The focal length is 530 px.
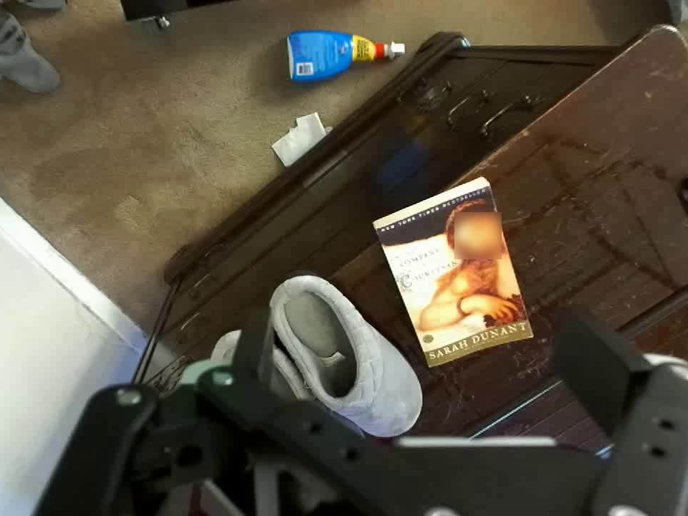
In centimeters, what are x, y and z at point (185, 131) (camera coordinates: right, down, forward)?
(-38.9, -31.0, 127.1)

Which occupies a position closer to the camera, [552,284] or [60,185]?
[552,284]

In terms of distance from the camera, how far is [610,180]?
0.596m

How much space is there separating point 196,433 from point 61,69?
1331 millimetres

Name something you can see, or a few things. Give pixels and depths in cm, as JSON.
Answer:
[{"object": "dark dresser", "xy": [637, 122], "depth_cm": 57.4}, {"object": "paperback book", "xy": [454, 275], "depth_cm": 61.6}]

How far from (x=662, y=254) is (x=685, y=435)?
63.3 centimetres

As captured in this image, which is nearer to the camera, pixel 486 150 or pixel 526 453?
pixel 526 453

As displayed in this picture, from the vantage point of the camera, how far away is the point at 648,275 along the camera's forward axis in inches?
25.54

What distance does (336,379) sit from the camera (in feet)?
2.029

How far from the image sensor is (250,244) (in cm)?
105.7

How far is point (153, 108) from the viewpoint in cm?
124.3

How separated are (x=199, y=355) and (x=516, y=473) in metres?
0.702

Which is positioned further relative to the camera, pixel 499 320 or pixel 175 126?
pixel 175 126

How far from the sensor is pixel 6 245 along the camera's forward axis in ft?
4.009

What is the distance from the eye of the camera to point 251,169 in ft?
4.348

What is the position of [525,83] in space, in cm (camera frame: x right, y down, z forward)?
(23.5, -22.7, 69.9)

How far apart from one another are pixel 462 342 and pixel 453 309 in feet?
0.161

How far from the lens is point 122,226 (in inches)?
52.61
